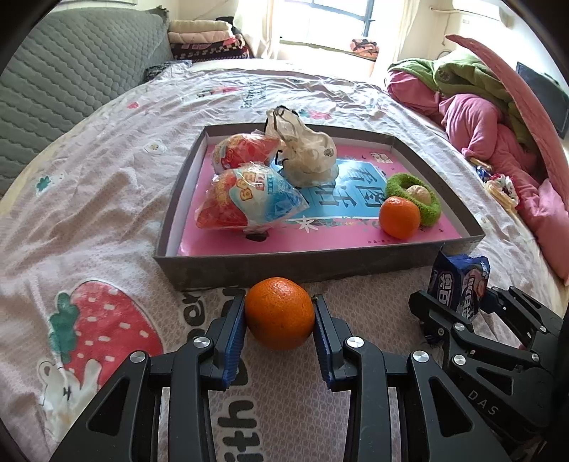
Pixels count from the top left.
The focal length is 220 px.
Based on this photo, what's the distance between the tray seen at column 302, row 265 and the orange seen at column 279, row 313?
48 mm
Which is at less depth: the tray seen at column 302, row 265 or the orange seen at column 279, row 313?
the orange
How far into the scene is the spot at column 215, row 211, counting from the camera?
148 mm
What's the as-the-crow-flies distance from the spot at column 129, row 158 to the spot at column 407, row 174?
363 mm
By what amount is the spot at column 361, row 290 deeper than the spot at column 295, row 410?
50 mm
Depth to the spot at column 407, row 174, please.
227 mm
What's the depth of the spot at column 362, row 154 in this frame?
292 mm
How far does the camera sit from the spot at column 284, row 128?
174 mm
